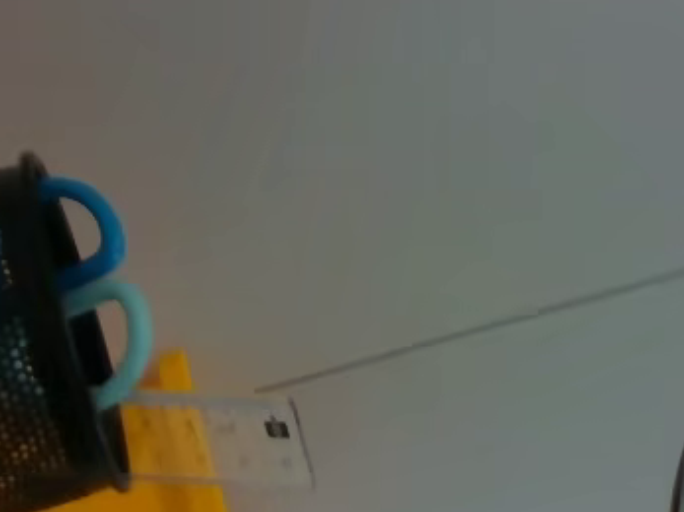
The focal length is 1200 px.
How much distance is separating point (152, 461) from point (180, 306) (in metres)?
0.20

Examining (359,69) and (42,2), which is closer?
(42,2)

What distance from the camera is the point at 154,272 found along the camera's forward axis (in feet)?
1.51

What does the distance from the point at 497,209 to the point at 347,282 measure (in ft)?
0.22

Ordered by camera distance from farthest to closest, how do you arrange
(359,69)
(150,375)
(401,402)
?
1. (401,402)
2. (150,375)
3. (359,69)

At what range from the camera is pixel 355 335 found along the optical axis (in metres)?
0.51

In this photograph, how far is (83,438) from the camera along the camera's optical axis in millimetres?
255

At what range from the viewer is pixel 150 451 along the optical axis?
27.0 cm

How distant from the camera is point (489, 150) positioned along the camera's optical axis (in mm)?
469

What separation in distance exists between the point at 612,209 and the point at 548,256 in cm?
3.3

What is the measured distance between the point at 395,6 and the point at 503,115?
0.224ft

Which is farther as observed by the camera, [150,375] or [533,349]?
[533,349]

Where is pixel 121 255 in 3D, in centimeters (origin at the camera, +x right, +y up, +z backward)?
(-4.8, 0.0, -26.3)

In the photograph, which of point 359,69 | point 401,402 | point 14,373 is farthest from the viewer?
point 401,402

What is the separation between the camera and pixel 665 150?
1.622 ft

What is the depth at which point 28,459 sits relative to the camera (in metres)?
0.26

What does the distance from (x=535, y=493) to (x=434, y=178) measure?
221mm

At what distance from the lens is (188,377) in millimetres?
488

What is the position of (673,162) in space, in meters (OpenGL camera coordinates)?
(0.139, 0.039, -0.500)

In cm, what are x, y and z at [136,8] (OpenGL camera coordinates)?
(-6.6, 8.0, -39.5)

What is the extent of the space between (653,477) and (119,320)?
0.32 m

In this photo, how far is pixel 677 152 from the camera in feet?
1.63
